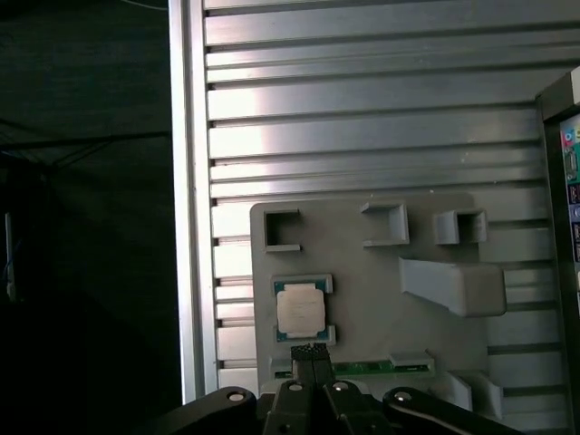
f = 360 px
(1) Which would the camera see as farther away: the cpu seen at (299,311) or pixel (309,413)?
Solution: the cpu seen at (299,311)
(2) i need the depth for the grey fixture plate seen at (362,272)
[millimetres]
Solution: About 345 mm.
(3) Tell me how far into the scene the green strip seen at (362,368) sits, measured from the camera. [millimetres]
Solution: I'd say 326 mm.
